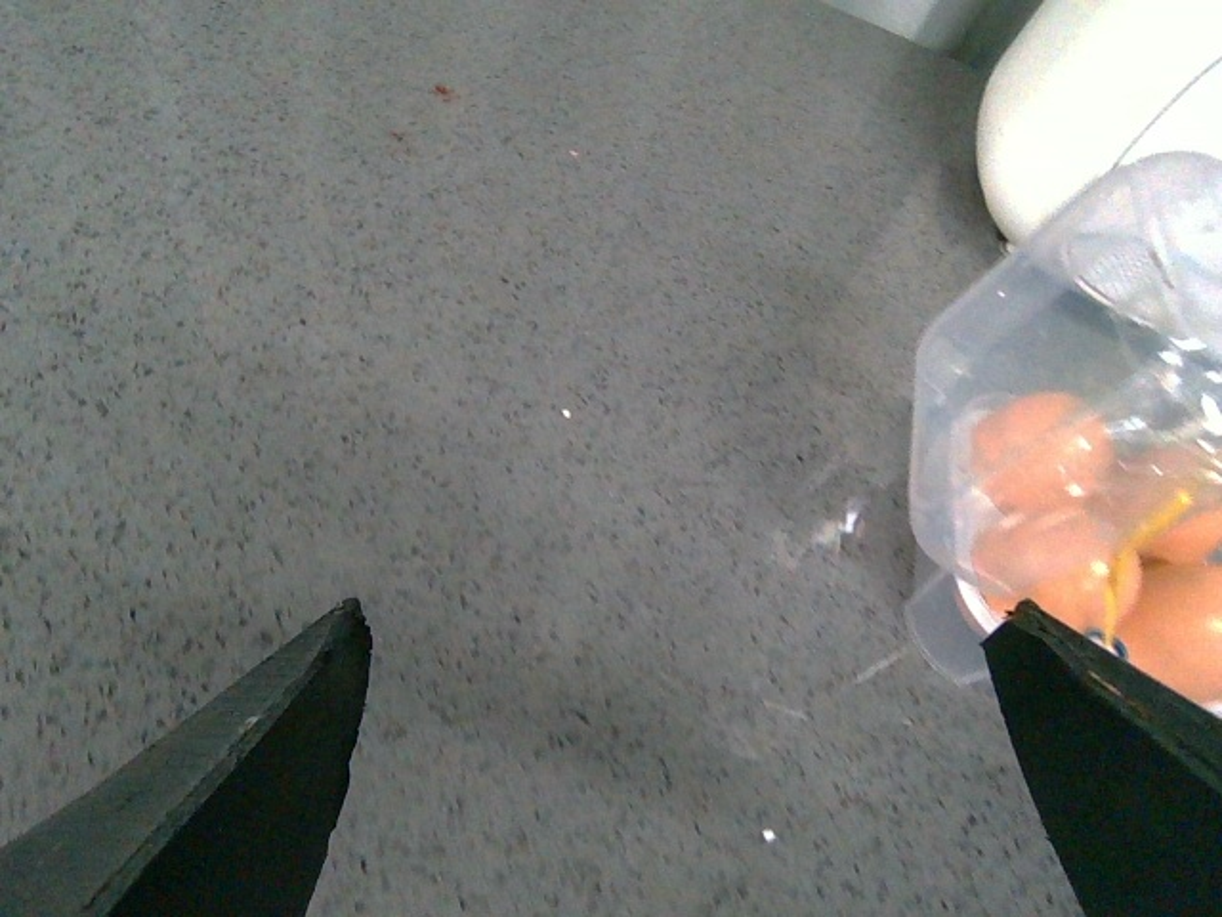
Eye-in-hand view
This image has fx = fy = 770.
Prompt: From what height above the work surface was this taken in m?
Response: 0.205

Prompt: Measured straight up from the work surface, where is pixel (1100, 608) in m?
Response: 0.050

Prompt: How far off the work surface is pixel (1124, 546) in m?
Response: 0.059

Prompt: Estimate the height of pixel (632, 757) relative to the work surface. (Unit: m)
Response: 0.000

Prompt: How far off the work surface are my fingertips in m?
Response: 0.115

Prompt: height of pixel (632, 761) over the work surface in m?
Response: 0.000

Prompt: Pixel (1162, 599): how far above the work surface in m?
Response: 0.047

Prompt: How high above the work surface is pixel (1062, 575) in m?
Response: 0.051

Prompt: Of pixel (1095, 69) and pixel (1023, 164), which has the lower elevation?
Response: pixel (1023, 164)

